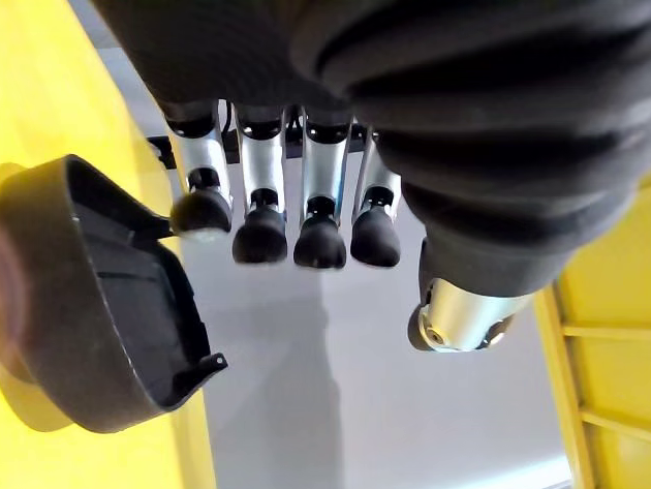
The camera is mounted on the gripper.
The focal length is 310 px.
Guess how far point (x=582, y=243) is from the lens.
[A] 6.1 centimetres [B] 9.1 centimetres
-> A
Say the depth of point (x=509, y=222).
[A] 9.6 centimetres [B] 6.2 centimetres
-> B
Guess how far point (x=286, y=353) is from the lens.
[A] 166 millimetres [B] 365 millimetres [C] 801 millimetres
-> C
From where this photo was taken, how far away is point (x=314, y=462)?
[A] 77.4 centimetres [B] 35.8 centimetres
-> A
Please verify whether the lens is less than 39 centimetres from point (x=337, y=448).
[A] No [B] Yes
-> A
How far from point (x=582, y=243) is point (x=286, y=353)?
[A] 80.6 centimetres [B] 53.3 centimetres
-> A
